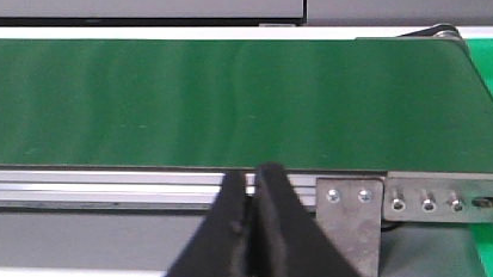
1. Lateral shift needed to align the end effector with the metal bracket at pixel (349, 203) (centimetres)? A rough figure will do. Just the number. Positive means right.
5
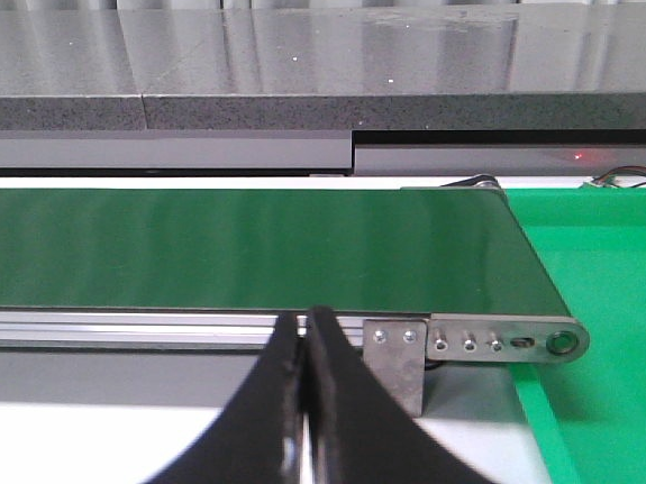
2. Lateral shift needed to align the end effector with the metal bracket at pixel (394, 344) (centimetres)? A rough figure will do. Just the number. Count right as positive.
5
